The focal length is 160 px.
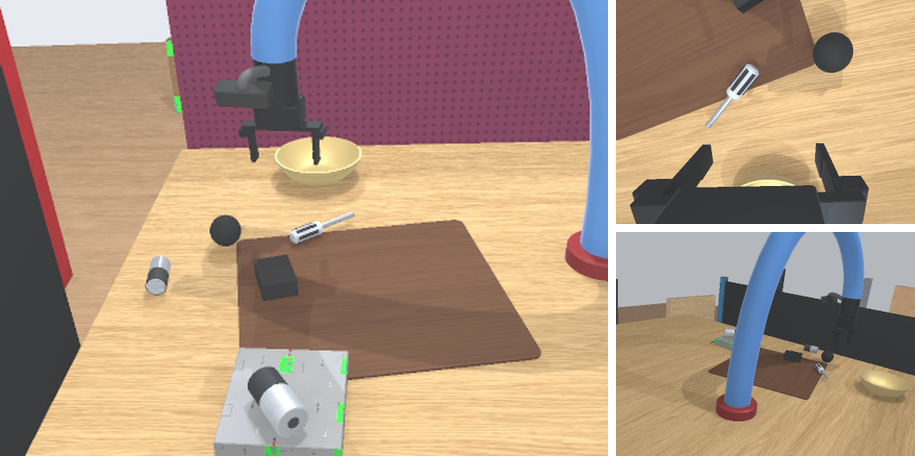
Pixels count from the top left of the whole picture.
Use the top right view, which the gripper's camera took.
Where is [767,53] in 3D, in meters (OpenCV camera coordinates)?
(0.005, -0.073, 0.195)

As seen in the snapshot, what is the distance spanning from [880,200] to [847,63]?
0.25 metres

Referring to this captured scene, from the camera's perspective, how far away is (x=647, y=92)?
23.7 cm

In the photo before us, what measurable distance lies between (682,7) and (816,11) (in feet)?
0.51

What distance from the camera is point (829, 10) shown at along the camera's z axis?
0.556ft

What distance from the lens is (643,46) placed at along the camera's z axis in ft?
0.70

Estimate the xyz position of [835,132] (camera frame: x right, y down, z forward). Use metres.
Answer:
(0.104, 0.029, 0.224)

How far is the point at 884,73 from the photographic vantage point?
0.607 ft

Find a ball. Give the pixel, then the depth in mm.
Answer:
(833, 52), 146 mm

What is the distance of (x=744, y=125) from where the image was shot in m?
0.24

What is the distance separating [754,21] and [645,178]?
0.30m

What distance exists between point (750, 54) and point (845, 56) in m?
0.11

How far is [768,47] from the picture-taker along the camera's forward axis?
192 mm

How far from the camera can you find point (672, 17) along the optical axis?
197 mm

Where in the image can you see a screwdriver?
[735, 89]

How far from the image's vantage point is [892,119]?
0.672 feet
